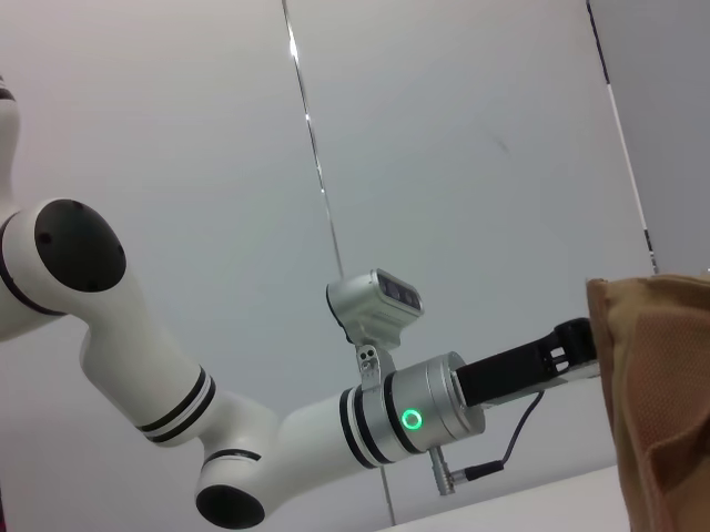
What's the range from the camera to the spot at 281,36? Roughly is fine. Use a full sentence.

Looking through the camera, the spot at 281,36 is about 85 cm away.

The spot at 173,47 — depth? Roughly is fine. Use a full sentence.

The spot at 173,47 has a depth from the camera of 84 cm.

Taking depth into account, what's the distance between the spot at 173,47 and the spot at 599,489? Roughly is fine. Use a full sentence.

A straight line from the spot at 173,47 to the spot at 599,489 would be 73 cm long.

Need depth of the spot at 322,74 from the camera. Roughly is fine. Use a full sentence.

From where the picture was taken, the spot at 322,74 is about 85 cm away.

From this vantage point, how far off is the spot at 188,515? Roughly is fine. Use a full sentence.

The range from the camera to the spot at 188,515 is 76 cm.

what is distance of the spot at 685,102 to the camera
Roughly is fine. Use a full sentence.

Looking through the camera, the spot at 685,102 is about 79 cm away.

